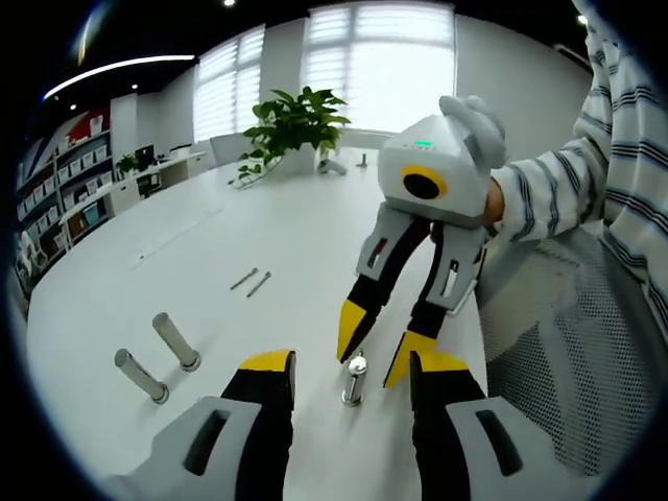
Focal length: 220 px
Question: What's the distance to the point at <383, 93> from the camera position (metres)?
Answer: About 1.891 metres.

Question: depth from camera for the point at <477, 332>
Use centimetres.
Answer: About 22.4 centimetres.

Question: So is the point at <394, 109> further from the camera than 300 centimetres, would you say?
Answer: no

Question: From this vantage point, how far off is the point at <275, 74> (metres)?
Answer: 2.016 metres from the camera.

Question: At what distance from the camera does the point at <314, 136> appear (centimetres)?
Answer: Roughly 72.0 centimetres from the viewpoint.

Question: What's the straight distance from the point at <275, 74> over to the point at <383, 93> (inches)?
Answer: Around 57.3 inches.

